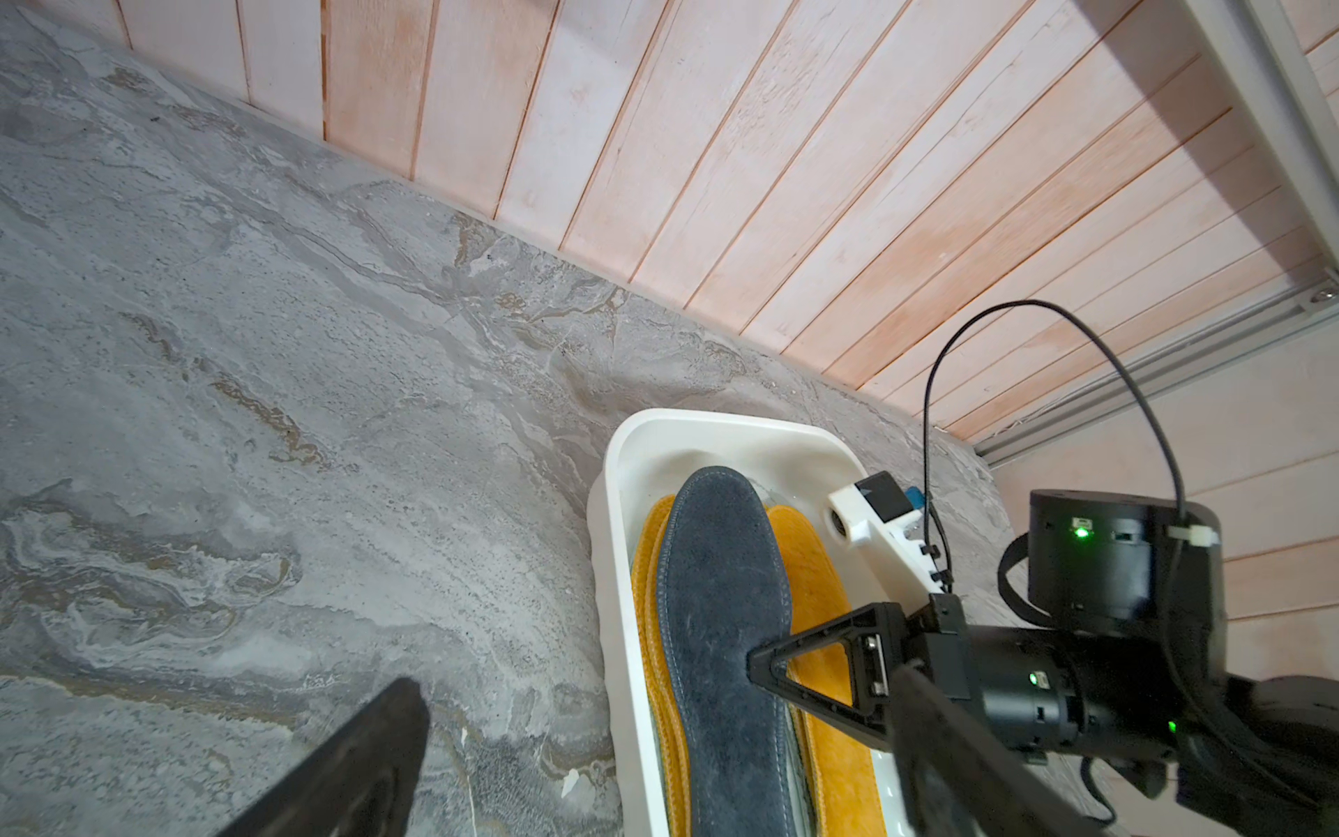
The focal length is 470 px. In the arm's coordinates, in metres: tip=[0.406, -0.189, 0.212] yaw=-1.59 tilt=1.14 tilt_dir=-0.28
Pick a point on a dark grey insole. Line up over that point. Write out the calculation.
Dark grey insole: at (724, 617)
Spot straight below the gripper: (463, 742)
Offset right in the picture: about 0.128 m
Offset up in the picture: about 0.060 m
Picture right, in the arm's axes = (cos(yaw), sin(yaw)) = (cos(-1.59), sin(-1.59)) = (-0.019, -1.000)
Picture up, in the arm's axes = (-sin(yaw), cos(yaw)) = (1.000, -0.019)
Move = offset right * picture right + offset up * picture up = 0.128 * (-0.019, -1.000) + 0.060 * (1.000, -0.019) = (0.058, -0.129) m
New position = tip + move = (0.406, -0.189) + (0.058, -0.129) = (0.464, -0.318) m
Length of the move = sqrt(0.058^2 + (-0.129)^2) = 0.141 m
Lined up before the move (within 0.02 m)? 0.141 >= 0.02, so no
